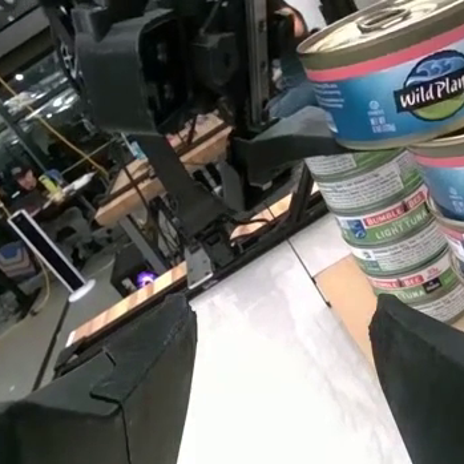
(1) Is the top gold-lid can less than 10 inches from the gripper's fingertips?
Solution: Yep
